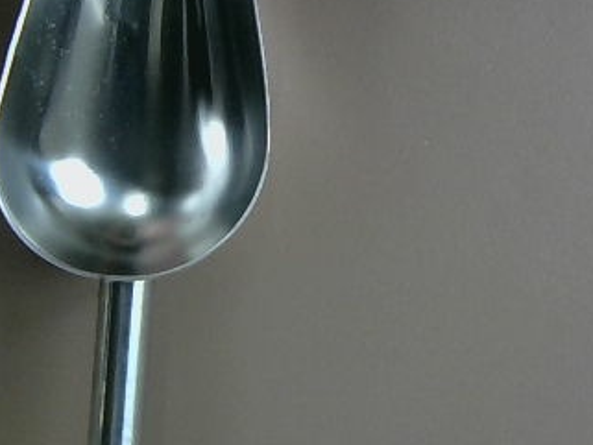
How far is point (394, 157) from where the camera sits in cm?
34.3

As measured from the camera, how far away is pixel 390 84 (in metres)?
0.338

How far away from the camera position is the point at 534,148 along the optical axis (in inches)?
13.33

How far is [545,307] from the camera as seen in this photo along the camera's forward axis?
0.350 m

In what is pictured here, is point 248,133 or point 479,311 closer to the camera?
point 248,133

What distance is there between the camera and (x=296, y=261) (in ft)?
1.159

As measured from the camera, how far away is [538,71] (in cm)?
33.3

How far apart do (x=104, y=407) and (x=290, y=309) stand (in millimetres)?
82

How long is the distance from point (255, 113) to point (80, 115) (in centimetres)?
6.6

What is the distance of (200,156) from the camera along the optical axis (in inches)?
12.88

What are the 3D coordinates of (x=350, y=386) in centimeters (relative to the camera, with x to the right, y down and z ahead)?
(2.3, 6.8, 36.1)

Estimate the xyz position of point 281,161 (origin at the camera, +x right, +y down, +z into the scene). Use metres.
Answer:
(-0.006, -0.025, 0.347)

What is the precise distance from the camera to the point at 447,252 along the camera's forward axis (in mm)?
348

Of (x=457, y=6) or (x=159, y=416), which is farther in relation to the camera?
(x=159, y=416)

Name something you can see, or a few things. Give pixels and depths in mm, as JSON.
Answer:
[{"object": "metal scoop", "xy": [128, 76], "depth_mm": 326}]

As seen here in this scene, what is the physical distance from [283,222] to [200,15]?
0.088m

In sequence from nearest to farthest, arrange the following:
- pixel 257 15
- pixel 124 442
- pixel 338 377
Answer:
pixel 124 442, pixel 257 15, pixel 338 377

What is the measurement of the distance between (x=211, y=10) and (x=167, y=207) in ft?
0.251
